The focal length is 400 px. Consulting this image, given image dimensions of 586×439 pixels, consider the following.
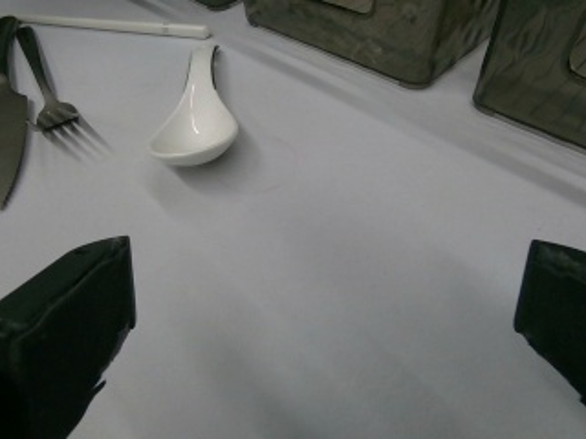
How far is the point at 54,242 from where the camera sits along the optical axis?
0.171m

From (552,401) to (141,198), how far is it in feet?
0.562

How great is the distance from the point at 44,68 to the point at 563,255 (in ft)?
1.030

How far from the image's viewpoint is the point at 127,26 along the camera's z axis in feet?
0.951

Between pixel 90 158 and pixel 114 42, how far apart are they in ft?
0.406

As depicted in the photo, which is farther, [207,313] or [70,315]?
[207,313]

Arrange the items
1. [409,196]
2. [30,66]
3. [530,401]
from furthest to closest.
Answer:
[30,66] > [409,196] > [530,401]

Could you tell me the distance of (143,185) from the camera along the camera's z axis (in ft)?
0.615

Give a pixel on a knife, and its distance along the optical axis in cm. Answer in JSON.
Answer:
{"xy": [6, 110], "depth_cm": 23.7}

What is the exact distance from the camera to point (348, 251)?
154mm

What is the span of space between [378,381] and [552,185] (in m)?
0.110

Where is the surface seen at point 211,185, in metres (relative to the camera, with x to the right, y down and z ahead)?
(-0.038, -0.016, 0.183)

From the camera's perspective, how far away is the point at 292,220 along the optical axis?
16.6cm

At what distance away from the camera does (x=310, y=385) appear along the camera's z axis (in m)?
0.125

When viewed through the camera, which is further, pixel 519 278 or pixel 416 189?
pixel 416 189

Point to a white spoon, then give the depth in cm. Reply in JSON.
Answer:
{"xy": [195, 117], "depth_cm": 20.5}

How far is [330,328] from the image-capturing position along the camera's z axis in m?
0.136

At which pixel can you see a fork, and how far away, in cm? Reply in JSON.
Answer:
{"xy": [55, 110], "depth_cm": 23.0}

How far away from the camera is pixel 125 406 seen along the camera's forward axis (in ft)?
0.413

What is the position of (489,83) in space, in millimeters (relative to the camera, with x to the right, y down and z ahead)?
(94, -65, 192)
